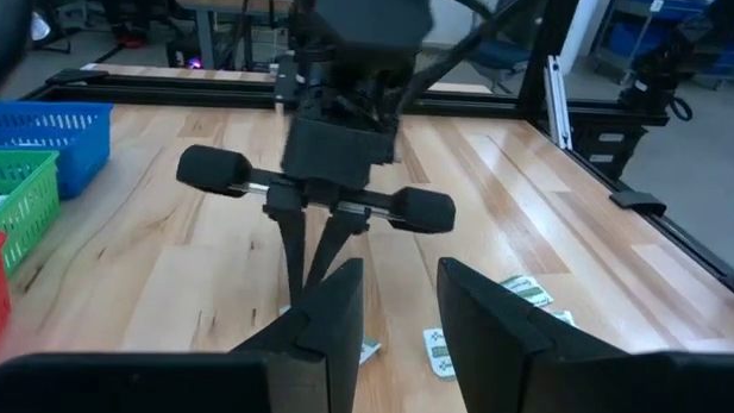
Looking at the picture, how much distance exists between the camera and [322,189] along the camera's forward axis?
0.253 metres

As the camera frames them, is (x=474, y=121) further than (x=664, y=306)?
Yes

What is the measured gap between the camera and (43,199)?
0.305 meters

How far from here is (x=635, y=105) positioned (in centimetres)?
69.2

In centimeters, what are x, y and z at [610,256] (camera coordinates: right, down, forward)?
(23.3, 4.8, 36.4)

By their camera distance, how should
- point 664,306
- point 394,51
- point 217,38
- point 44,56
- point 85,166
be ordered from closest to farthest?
point 394,51, point 664,306, point 85,166, point 217,38, point 44,56

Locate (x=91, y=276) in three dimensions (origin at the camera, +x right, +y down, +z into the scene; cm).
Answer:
(-20.5, 5.2, 28.4)

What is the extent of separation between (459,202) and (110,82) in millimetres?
547

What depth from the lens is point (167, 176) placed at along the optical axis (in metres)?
0.406

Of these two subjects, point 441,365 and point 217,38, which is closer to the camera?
point 441,365

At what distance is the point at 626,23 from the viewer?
11.990 feet

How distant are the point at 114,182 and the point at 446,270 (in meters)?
0.403

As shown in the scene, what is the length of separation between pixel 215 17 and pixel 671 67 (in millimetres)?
1694

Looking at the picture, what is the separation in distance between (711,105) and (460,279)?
4.952 meters

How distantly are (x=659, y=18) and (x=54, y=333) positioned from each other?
184.30 inches

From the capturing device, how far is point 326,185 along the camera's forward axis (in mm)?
251

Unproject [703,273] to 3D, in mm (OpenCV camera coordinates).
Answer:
(316, 63, 356)

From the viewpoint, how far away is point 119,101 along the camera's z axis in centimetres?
55.2

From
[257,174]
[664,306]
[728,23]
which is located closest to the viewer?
[257,174]

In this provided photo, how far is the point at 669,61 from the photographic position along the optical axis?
0.640m

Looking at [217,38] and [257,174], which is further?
[217,38]

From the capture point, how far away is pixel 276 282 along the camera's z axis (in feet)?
0.974

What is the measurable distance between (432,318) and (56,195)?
0.330m
